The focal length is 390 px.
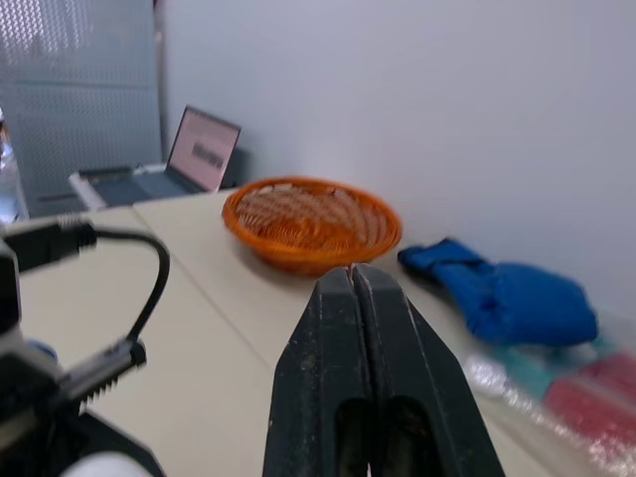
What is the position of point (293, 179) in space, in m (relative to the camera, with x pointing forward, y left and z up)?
(0.703, 0.047, 0.111)

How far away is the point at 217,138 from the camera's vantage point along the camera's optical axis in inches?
41.16

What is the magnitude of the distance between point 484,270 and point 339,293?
52.5cm

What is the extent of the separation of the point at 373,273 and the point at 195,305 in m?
0.436

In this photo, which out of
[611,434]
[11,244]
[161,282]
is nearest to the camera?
[11,244]

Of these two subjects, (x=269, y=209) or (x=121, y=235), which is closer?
(x=121, y=235)

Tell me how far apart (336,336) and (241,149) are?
1038mm

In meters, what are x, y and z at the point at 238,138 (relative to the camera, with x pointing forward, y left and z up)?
(1.044, 0.217, 0.276)

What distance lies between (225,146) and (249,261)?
540 millimetres

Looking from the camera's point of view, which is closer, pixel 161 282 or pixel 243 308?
pixel 161 282

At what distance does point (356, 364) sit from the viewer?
64 mm

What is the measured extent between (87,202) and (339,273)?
1.062 meters

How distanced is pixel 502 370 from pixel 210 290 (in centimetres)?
36.5

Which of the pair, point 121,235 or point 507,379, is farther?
point 507,379

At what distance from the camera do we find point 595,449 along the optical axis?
0.364m

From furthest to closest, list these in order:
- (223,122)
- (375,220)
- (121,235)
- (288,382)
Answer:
(223,122), (375,220), (121,235), (288,382)

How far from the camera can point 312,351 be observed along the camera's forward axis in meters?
0.064

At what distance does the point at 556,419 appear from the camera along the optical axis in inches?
15.22

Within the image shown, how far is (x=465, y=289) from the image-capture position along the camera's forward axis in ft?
1.580

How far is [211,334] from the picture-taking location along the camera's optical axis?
445mm

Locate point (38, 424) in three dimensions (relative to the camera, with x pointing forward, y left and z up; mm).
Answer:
(132, 97, -63)

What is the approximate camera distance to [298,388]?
0.200 ft

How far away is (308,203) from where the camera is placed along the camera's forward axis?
706mm
